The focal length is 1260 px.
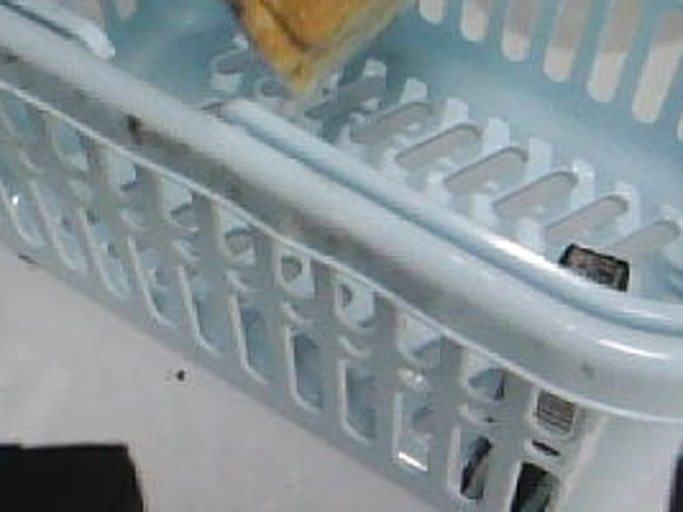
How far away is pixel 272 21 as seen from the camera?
0.361 metres

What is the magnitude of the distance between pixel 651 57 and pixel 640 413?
0.820 ft

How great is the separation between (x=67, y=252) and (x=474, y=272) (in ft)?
0.718

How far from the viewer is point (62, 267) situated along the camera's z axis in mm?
441

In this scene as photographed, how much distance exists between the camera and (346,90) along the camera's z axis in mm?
510

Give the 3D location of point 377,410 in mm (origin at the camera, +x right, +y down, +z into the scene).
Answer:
(11, 45, 370)

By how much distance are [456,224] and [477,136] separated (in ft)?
0.822

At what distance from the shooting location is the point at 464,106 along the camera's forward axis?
506 mm

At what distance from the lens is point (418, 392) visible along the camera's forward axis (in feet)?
1.121

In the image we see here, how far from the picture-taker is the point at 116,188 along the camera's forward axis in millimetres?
351

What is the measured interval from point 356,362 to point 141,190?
7.6cm

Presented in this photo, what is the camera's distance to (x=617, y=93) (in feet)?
1.545

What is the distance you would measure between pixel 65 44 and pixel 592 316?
0.421 ft

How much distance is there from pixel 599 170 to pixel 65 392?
0.217 meters

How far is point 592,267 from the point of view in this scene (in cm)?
39.3

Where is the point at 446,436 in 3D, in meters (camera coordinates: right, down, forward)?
(0.029, 0.050, 0.355)

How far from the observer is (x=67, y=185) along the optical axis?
1.218ft

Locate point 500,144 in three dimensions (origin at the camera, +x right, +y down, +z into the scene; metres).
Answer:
(0.063, -0.044, 0.495)
